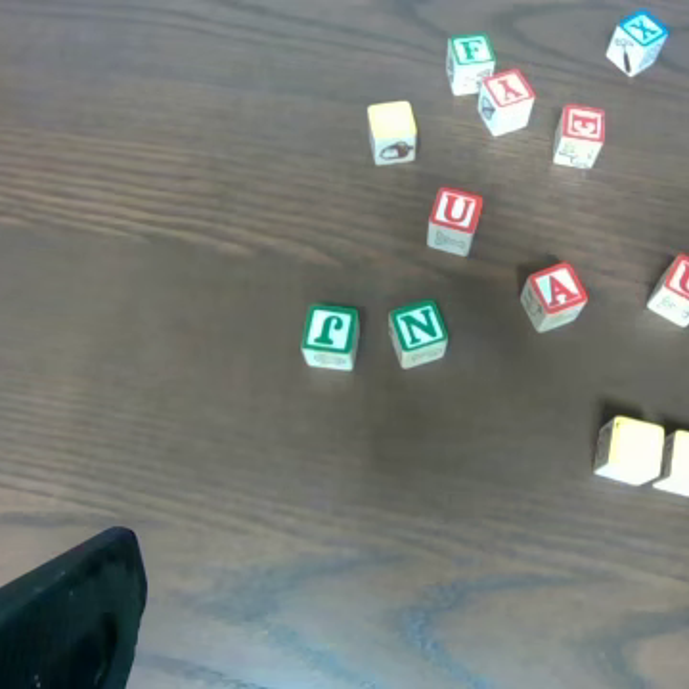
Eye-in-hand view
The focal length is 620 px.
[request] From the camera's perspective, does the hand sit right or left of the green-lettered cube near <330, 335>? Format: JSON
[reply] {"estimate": "right"}
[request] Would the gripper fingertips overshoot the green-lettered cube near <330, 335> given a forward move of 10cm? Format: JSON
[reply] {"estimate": false}
